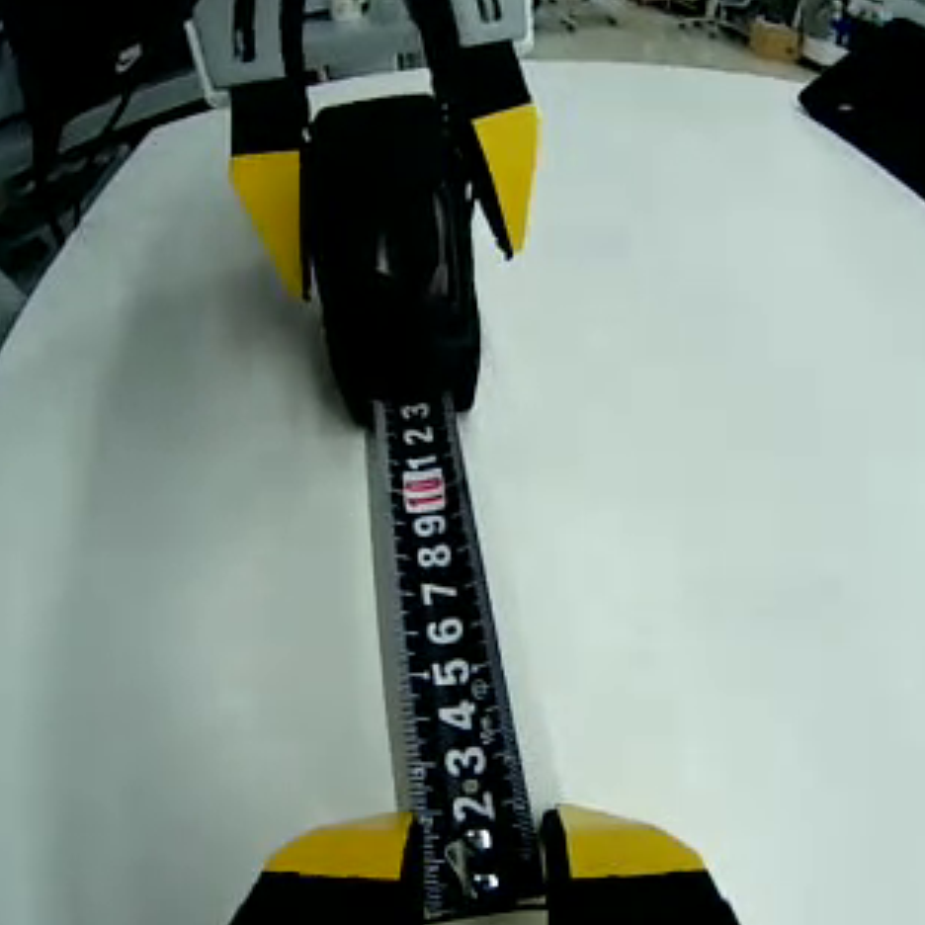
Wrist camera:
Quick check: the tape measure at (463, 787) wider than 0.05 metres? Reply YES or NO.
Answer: NO
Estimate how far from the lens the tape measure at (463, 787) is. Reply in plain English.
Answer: Its depth is about 0.120 metres.
